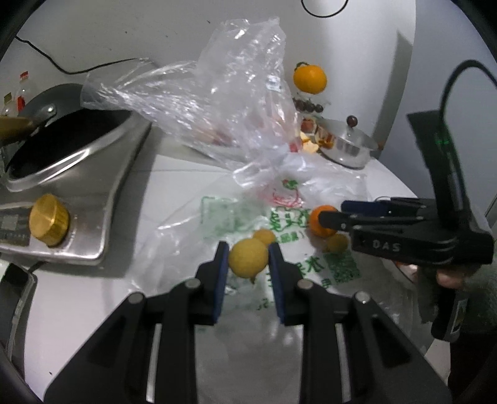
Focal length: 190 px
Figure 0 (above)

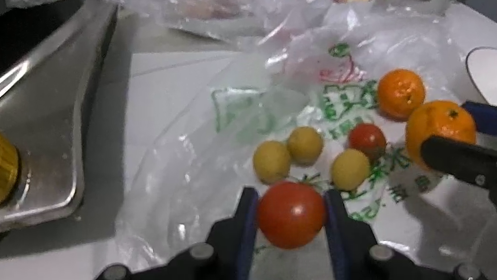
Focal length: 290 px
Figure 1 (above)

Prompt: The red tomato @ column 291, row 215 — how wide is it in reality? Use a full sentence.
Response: The real width of the red tomato @ column 291, row 215 is roughly 2.7 centimetres.

